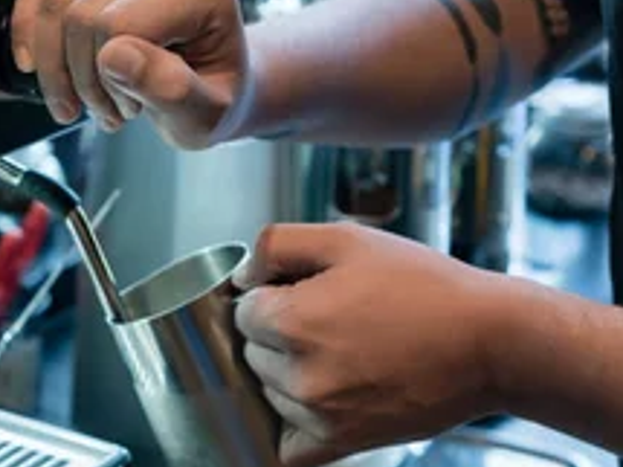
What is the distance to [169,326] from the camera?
82 cm

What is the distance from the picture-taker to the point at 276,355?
2.64ft

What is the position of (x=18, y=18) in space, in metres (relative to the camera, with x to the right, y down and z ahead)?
(-0.14, -0.10, 0.83)

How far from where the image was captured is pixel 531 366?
79 centimetres

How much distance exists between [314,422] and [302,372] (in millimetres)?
30

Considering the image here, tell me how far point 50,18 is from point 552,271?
114 centimetres

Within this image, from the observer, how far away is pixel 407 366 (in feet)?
2.58

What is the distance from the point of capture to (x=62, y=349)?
161cm

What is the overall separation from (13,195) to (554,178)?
2.49 feet

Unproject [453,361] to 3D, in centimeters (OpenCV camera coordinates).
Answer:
(6, 6, 79)

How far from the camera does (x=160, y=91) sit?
88 cm

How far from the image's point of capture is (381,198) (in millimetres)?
1459

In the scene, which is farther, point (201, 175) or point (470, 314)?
point (201, 175)

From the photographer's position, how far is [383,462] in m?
1.46

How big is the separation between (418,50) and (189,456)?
1.21ft

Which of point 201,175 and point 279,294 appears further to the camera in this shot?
point 201,175

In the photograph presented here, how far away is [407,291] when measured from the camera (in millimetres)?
790

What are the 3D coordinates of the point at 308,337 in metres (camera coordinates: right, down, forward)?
(0.00, 0.05, 0.79)

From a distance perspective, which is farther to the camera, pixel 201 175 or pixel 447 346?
pixel 201 175

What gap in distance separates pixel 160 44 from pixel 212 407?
191mm

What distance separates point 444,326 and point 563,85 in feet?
4.88
